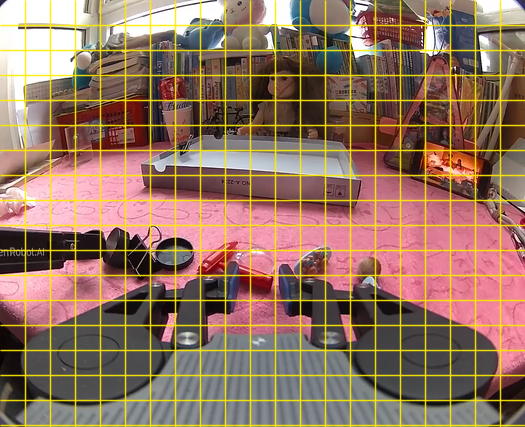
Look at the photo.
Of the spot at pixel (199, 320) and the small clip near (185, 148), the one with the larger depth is the small clip near (185, 148).
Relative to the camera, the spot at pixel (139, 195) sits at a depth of 31.5cm.
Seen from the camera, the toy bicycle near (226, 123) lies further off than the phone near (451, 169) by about 30.3cm.
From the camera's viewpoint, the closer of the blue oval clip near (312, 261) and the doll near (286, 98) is the blue oval clip.
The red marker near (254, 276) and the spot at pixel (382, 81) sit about 63.4cm from each other.
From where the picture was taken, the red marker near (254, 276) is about 17.0cm away.
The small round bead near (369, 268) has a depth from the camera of 16.7cm.
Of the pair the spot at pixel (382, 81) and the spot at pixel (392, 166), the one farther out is the spot at pixel (382, 81).
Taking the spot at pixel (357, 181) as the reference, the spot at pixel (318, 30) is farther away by 27.4cm.
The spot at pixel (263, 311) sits 15.3cm from the camera.
